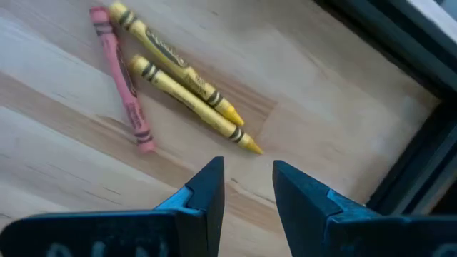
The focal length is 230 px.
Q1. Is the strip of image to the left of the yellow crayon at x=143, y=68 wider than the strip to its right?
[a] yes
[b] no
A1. [b]

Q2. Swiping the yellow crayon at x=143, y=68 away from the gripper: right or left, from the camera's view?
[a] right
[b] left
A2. [b]

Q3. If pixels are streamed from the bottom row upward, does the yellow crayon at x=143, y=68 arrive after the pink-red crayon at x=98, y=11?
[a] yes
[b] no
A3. [b]

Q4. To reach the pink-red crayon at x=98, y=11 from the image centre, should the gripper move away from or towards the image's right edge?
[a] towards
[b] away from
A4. [b]

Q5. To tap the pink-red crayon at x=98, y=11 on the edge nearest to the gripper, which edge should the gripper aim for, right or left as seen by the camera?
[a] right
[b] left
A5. [a]

